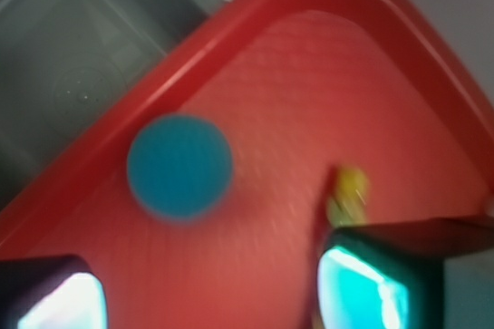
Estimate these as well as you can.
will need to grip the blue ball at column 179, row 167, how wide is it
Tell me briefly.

Roughly 38mm.

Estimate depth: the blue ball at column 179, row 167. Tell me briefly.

Looks like 107mm.

